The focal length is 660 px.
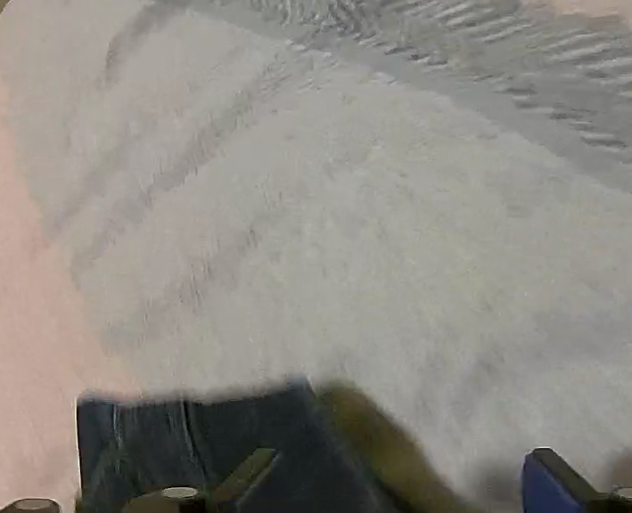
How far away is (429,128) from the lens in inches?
9.91

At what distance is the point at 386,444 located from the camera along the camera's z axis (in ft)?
0.768

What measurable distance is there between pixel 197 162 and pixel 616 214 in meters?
0.236

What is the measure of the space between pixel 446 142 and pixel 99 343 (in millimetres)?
260

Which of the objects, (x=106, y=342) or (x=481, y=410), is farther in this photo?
(x=106, y=342)

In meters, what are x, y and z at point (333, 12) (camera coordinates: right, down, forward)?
(0.007, -0.118, 0.309)

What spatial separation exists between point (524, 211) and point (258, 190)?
143 mm

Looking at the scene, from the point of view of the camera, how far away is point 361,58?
0.287m

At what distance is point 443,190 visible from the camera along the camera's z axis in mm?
241

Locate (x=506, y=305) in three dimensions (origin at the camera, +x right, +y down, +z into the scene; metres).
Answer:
(0.062, 0.016, 0.212)

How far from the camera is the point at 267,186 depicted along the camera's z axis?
314mm

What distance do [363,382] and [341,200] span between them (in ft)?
0.250

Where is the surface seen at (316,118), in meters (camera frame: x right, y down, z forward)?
(-0.001, -0.063, 0.301)

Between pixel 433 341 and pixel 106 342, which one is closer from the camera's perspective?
pixel 433 341

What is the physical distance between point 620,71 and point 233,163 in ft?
0.658

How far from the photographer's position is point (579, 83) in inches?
8.13

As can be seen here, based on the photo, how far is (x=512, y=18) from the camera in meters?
0.232

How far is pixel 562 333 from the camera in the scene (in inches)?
7.69

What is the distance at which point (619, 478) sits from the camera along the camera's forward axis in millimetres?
170

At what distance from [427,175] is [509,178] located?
3.6 centimetres

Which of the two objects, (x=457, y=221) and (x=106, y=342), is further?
(x=106, y=342)
